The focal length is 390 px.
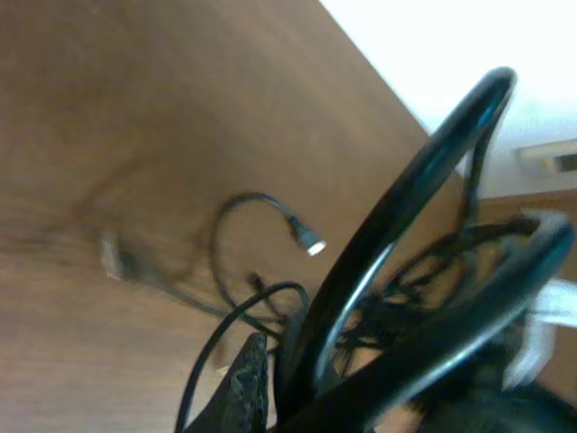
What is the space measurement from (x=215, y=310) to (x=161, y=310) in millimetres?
56

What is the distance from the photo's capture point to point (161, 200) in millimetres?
330

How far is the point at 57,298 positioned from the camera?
0.26 meters

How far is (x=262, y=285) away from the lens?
0.41 m

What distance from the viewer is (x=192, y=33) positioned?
1.200 feet

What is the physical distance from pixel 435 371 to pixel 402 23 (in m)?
0.58

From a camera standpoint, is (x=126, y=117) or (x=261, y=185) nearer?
(x=126, y=117)

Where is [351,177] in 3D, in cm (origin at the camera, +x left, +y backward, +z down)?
(-9.0, -55.7, -5.6)

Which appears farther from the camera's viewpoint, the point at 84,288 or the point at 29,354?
the point at 84,288

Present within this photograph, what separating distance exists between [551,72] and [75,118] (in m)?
0.65

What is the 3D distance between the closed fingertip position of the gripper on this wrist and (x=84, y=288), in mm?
234

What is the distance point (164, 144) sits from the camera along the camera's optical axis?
334 mm

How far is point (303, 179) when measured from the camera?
0.48 meters

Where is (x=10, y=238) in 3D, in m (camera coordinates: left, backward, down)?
(0.177, -0.247, 0.014)

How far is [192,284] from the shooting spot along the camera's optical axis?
0.35 metres

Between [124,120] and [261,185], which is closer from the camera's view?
[124,120]

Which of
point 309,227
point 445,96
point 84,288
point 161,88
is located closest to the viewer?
point 84,288

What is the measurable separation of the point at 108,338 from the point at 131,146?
14.9 centimetres

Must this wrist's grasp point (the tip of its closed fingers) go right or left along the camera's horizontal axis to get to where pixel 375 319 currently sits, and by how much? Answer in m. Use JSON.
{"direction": "right", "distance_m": 0.065}

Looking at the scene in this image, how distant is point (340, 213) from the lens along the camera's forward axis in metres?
0.53

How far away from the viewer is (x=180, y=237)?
1.119 feet

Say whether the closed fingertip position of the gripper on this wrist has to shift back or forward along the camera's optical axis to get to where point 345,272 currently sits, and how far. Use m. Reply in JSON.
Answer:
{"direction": "back", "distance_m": 0.019}

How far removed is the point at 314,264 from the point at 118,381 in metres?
0.25

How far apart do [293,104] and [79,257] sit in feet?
0.98

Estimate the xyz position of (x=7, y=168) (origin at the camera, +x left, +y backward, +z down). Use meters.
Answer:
(0.179, -0.248, -0.030)

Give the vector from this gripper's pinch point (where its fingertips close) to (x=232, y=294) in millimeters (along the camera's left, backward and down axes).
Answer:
(54, -284, 41)

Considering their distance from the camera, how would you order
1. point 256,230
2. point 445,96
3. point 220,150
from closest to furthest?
point 220,150, point 256,230, point 445,96
